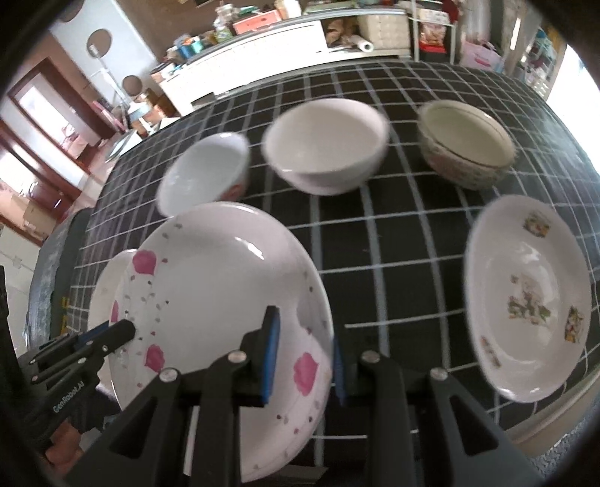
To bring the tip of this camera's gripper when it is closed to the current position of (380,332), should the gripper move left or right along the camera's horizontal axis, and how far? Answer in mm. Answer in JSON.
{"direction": "right", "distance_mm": 60}

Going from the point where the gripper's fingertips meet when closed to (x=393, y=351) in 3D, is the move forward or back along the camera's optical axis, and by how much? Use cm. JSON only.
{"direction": "forward", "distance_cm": 2.4}

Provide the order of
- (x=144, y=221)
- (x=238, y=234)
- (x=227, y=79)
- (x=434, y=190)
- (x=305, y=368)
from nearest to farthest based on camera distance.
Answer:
(x=305, y=368)
(x=238, y=234)
(x=434, y=190)
(x=144, y=221)
(x=227, y=79)

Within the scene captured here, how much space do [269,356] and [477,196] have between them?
0.237 meters

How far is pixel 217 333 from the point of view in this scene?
0.138 m

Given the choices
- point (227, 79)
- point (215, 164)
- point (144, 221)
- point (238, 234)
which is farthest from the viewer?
point (227, 79)

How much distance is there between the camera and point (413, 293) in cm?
16.6

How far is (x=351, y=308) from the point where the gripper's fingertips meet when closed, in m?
0.061

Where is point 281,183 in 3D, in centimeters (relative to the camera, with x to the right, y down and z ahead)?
(-2.2, -7.8, 24.4)

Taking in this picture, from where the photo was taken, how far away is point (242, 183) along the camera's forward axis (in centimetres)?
20.5

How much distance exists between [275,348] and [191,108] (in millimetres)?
1905

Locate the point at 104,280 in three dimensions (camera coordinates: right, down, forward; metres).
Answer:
(-0.272, 0.037, 0.229)

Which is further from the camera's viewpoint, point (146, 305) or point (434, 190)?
point (434, 190)

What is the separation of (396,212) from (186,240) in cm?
17.9

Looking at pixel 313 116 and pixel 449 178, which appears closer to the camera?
pixel 449 178

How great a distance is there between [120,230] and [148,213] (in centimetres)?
8.4

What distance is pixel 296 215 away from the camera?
0.728 feet

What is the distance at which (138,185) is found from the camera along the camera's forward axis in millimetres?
346

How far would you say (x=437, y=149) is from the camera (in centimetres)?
15.3

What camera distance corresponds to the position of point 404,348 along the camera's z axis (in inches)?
5.99

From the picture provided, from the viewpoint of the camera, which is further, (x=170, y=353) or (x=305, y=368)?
(x=170, y=353)

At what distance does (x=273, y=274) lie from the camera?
12.9 cm

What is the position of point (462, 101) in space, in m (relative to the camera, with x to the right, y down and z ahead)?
(0.256, -0.242, 0.232)

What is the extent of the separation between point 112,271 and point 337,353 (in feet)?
0.993

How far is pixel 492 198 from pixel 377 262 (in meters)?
0.151

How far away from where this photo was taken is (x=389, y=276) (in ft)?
0.581

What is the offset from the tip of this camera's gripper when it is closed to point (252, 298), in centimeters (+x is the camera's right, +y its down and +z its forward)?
(-3.0, -1.0, 0.5)
